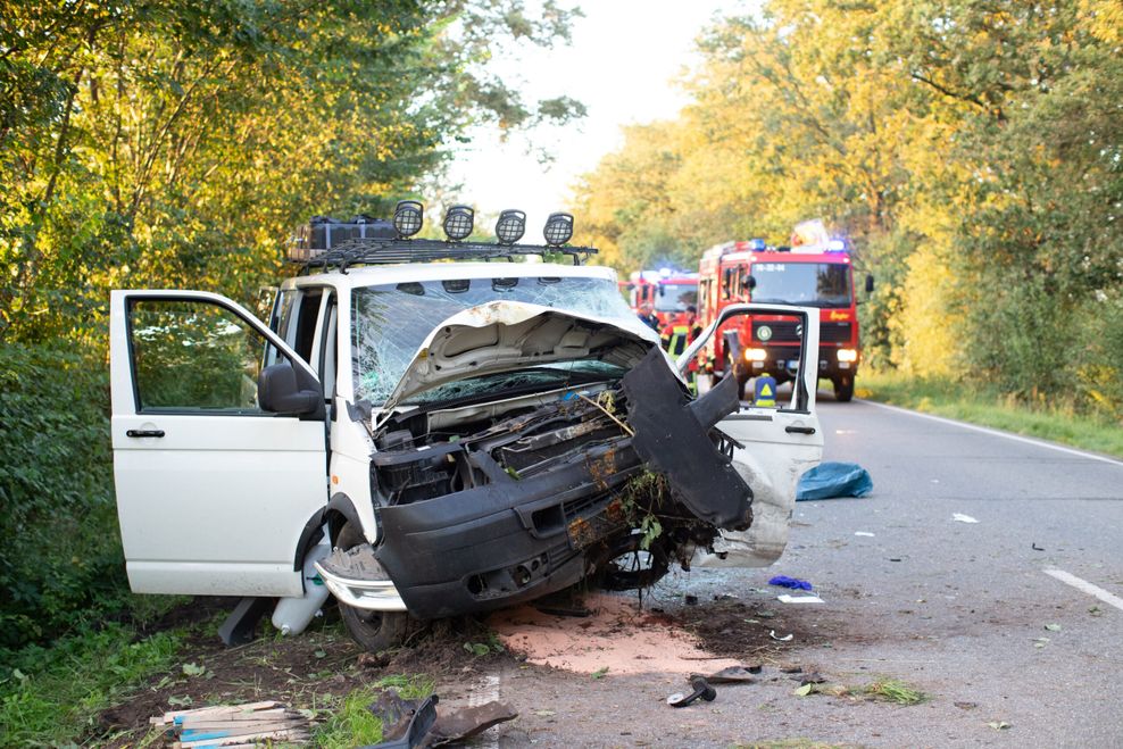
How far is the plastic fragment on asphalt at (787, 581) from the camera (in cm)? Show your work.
Edges: (769, 578), (812, 587)
Physical size: about 27.2 cm
Apparent size = sqrt((812 - 769)^2 + (587 - 578)^2) = 44 px
Focal length: about 1280 px
Distance = focal length * physical size / apparent size = 1280 * 27.2 / 44 = 791.3 cm
